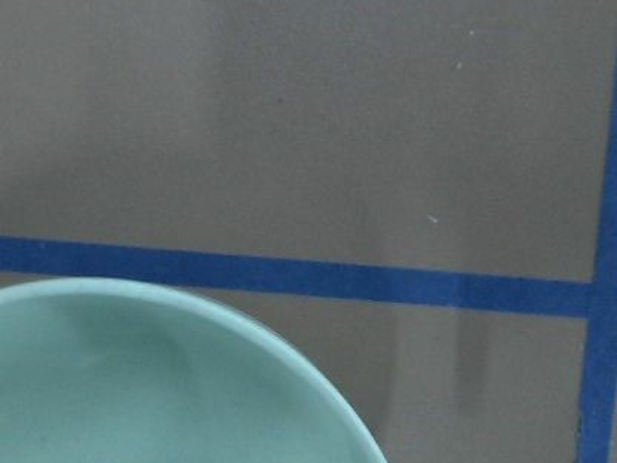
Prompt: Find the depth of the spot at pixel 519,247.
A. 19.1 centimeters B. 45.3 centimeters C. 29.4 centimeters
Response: A

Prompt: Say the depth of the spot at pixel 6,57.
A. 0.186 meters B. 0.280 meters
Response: A

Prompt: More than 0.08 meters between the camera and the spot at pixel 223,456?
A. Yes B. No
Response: A

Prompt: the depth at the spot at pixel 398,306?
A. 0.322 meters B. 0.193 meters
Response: B

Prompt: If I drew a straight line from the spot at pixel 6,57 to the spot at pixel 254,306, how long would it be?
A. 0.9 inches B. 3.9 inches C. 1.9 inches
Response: B

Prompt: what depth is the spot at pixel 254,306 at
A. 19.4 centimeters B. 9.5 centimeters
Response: A

